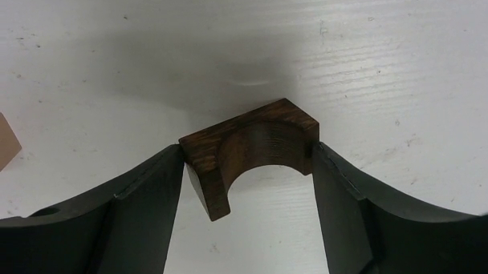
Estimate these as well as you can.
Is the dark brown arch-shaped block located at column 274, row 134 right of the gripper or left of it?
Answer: right
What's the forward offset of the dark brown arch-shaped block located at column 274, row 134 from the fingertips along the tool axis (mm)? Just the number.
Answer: 6
